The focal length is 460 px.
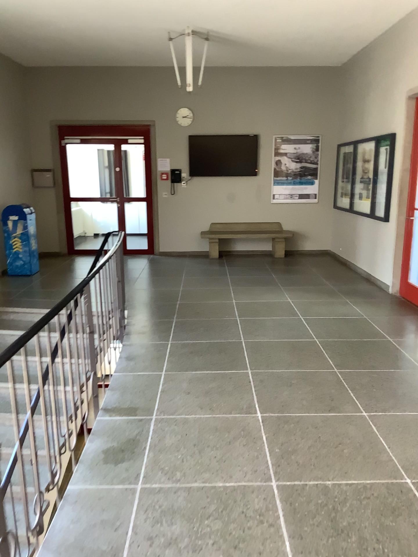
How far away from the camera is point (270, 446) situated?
267cm

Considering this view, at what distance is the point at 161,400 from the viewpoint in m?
3.25

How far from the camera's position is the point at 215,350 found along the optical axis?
414 cm

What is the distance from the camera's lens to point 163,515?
2143mm

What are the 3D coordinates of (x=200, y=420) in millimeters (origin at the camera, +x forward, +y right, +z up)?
(2975, -50, -949)

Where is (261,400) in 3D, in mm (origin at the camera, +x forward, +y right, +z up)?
(3199, 367, -885)

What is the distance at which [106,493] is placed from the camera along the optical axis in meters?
2.29

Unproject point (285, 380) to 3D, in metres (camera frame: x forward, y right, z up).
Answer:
(3.49, 0.58, -0.82)

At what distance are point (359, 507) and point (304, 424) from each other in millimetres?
727

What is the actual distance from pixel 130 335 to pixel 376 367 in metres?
2.28

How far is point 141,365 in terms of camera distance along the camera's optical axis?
3842 mm

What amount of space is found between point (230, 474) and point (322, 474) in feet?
1.56

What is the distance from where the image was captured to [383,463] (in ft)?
8.16

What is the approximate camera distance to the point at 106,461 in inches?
101

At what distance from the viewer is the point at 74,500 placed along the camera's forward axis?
224cm
